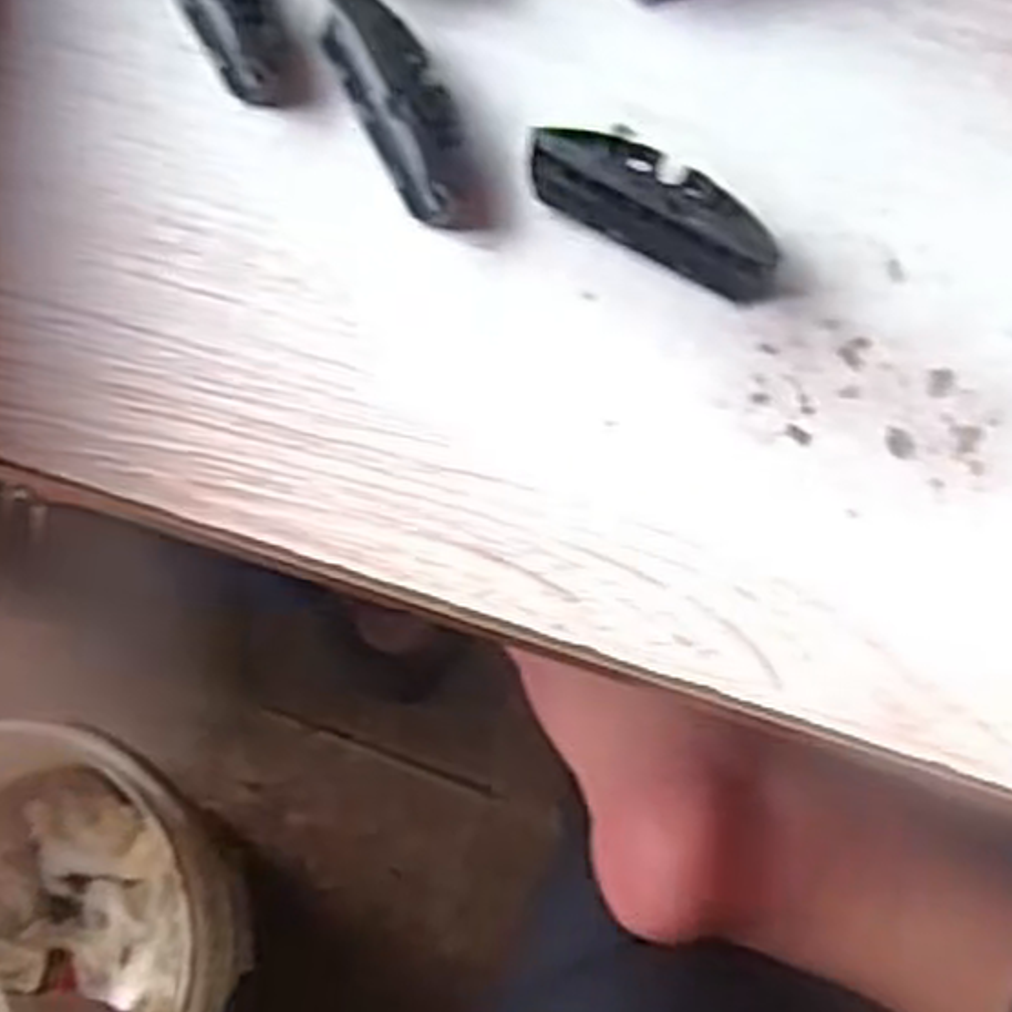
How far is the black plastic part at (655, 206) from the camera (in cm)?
38.4
